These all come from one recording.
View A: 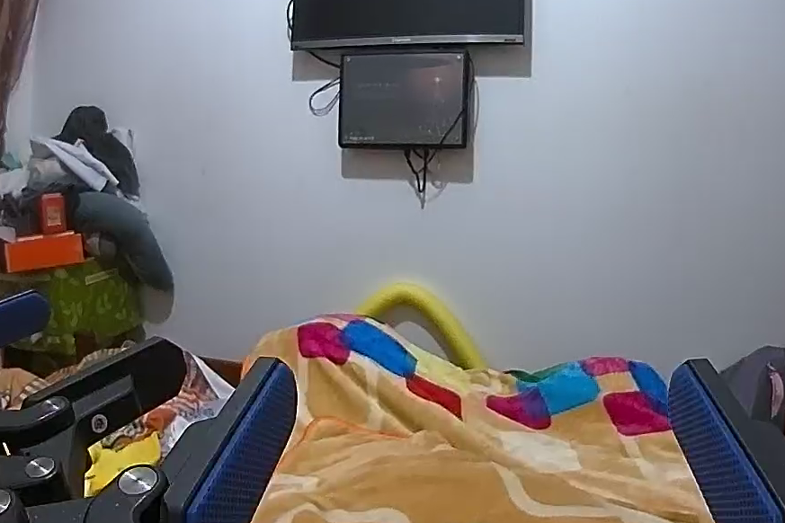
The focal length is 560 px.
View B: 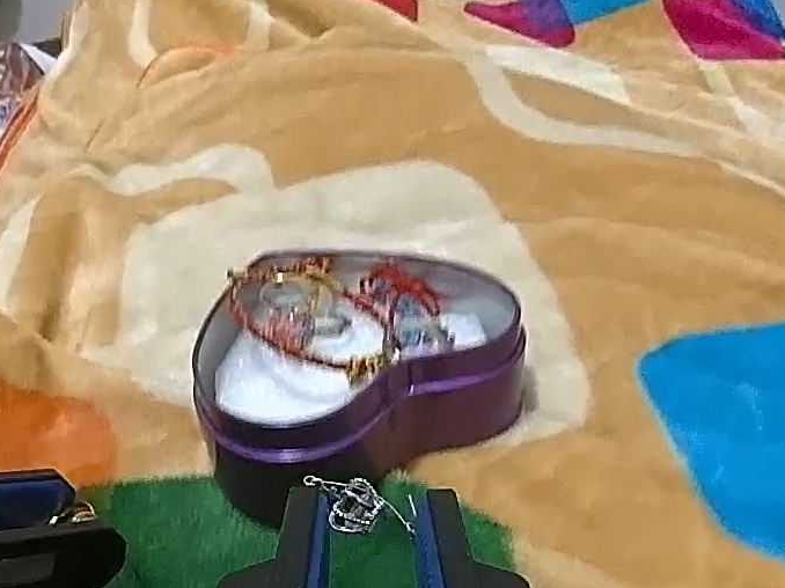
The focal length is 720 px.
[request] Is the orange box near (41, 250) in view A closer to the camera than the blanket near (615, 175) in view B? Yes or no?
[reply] no
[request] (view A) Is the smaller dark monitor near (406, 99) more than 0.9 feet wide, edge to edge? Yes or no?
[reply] yes
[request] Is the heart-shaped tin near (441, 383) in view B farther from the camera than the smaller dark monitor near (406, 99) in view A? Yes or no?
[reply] no
